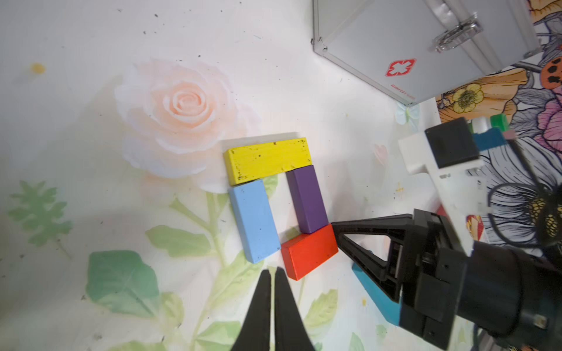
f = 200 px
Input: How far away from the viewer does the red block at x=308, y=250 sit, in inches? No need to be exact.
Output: Estimated at 8 in.
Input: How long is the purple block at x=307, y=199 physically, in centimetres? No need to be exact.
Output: Estimated 6 cm.
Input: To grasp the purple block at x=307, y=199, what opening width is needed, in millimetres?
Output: That'd be about 32 mm.
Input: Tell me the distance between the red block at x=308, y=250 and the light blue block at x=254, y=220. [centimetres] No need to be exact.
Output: Roughly 6 cm.
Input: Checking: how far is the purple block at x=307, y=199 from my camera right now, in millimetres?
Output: Maybe 201 mm.
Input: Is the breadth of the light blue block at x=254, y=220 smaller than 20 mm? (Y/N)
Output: N
